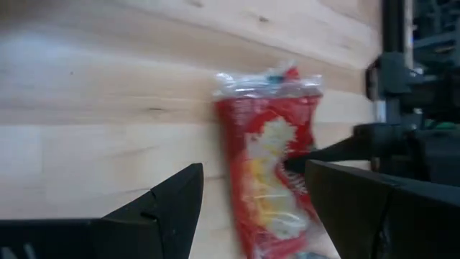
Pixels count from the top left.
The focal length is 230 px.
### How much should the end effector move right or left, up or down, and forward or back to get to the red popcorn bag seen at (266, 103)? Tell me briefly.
Shift 22 millimetres right, 5 millimetres up and 118 millimetres forward.

